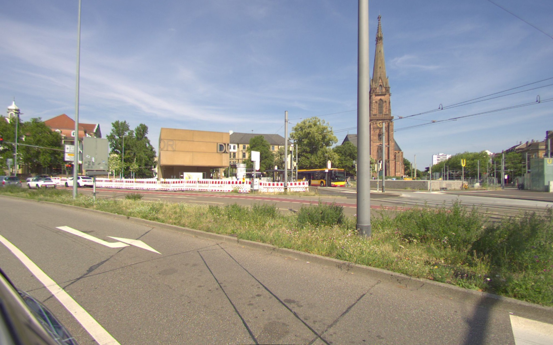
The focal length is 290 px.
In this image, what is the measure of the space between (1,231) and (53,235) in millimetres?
1862

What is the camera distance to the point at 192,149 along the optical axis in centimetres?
3866

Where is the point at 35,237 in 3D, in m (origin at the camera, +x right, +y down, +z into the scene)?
(-5.69, 1.53, 6.90)

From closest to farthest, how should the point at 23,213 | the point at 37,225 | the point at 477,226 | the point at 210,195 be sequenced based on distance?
the point at 477,226
the point at 37,225
the point at 23,213
the point at 210,195

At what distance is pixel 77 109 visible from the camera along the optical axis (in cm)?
1598

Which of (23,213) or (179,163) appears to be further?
(179,163)

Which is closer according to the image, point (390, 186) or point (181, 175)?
point (181, 175)

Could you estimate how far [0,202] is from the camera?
16.3 metres

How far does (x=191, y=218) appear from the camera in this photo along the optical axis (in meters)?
8.99

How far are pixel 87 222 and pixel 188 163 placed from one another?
3013 centimetres

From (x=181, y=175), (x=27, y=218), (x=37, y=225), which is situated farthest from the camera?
(x=181, y=175)

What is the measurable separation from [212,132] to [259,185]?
18053 millimetres

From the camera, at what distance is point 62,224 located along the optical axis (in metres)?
8.63

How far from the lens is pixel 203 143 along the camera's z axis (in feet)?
129

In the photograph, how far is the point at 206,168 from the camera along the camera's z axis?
142 ft

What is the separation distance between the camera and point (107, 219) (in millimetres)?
9388

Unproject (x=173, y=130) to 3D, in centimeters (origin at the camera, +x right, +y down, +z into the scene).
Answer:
(-1299, -519, 3778)

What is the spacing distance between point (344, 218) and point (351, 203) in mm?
9805

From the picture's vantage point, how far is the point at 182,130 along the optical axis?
3829 cm

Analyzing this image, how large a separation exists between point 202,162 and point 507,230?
37.0 metres

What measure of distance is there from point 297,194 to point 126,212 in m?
14.4

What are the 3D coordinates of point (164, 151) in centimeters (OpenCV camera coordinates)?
(-1405, -256, 3730)

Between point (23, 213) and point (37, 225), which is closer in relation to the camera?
point (37, 225)
